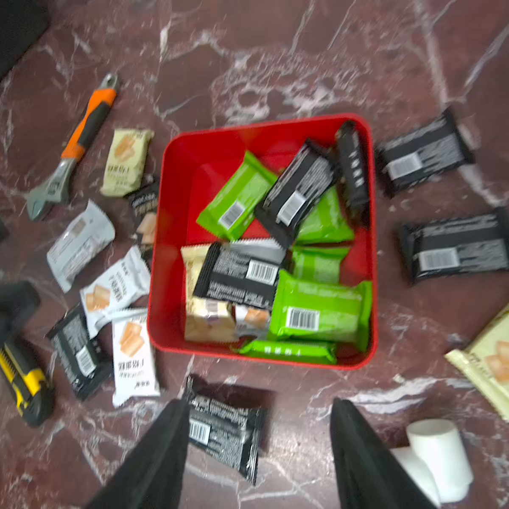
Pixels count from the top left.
offset from gripper axis to the red storage box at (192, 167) ... left 0.074 metres / up 0.023 metres
tip-to-black packet offset ... left 0.027 metres / down 0.153 metres / forward 0.096 metres
the yellow-black utility knife offset left or right of the fingertips ... left 0.263 metres
the yellow-black utility knife offset from the jaw tips along pointing direction ... 0.163 metres
